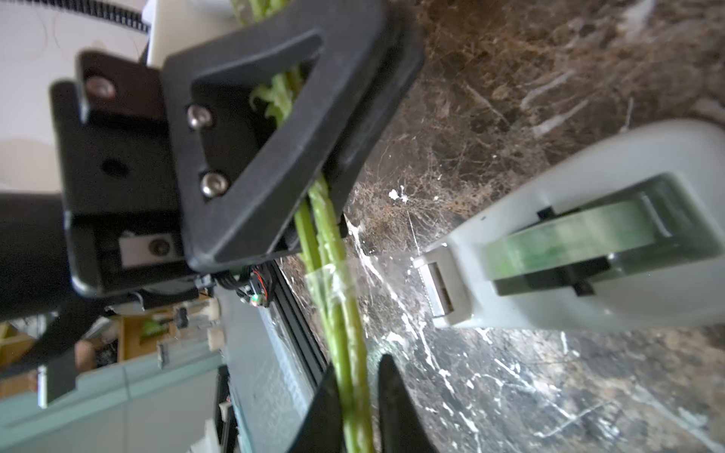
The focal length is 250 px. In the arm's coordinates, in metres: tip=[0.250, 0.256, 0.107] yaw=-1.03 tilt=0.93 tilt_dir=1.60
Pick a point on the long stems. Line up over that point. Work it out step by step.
Long stems: pixel (341, 333)
Spot straight below the gripper: (483, 306)
Error right in the image ≈ 0.009 m, after correcting for the viewing angle (in raw pixels, the point is left of the landing spot)
Error up in the image ≈ 0.021 m, after correcting for the viewing angle (in raw pixels, the point is below the landing spot)
Image right, in the arm's axes = (cos(yaw), sin(yaw)) = (cos(-1.03), sin(-1.03)) = (0.515, -0.857)
Image up, in the arm's axes = (-sin(yaw), cos(yaw)) = (0.857, 0.515)
Move = error right × image right + error up × image up = 0.009 × (0.515, -0.857) + 0.021 × (0.857, 0.515) = (0.023, 0.003) m
Target = tip + move = (0.250, 0.256) + (0.023, 0.003) = (0.273, 0.259) m
Length of the move = √(0.023² + 0.003²) = 0.023 m
Lined up to begin with (within 0.02 m)? 0.023 ≥ 0.02, so no
